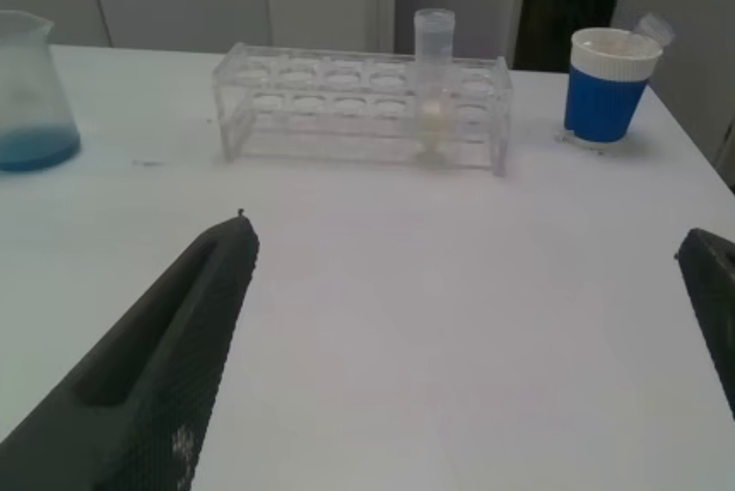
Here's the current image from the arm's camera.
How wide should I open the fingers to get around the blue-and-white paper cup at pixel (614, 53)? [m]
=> About 0.063m.
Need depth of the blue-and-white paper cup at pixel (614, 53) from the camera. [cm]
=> About 49.8cm.
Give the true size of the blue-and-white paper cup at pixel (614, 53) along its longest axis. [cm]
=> About 10.0cm.
